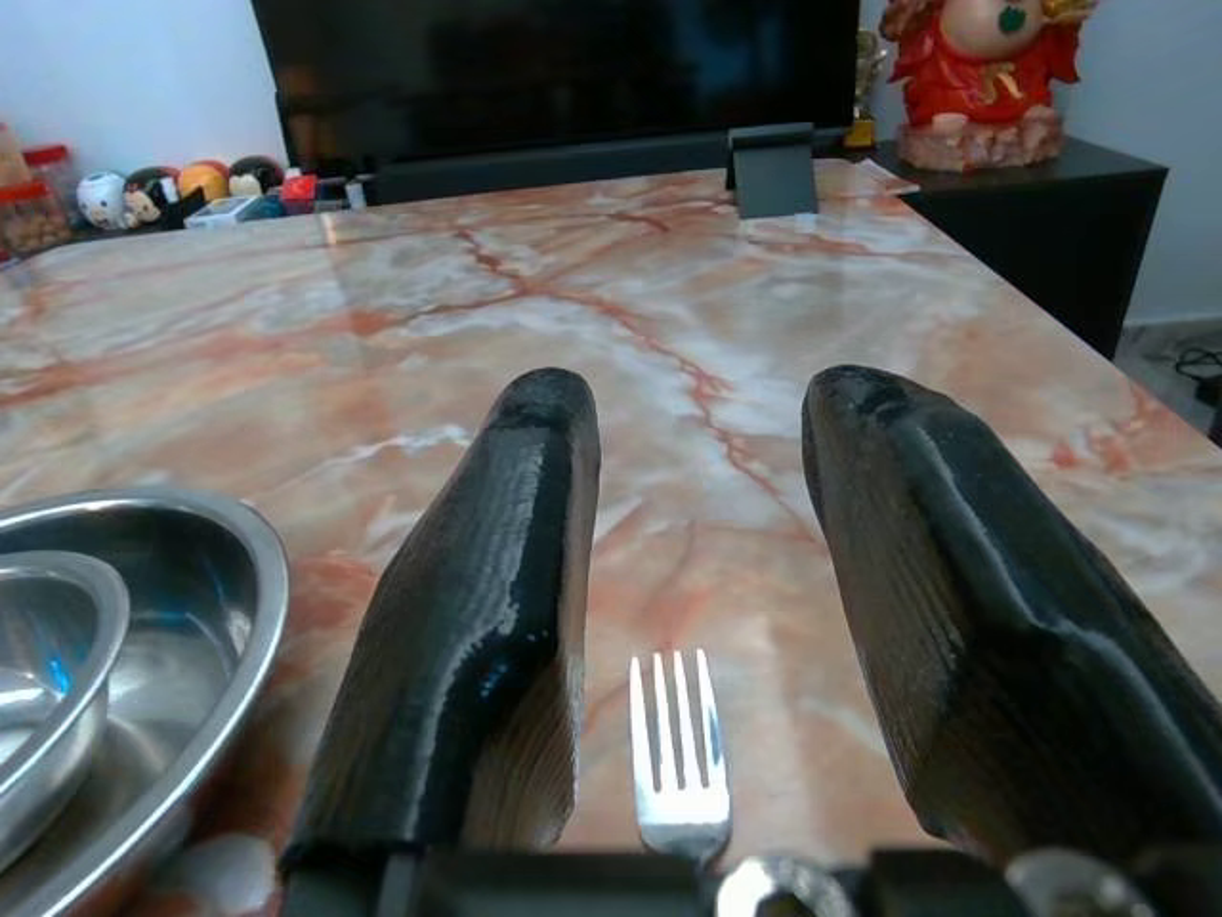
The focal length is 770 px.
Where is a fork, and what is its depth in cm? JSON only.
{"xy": [680, 816], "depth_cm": 17.7}
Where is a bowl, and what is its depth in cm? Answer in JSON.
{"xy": [62, 600], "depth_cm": 20.6}
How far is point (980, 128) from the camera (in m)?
1.136
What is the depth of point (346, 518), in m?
0.303
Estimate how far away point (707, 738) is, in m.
0.194
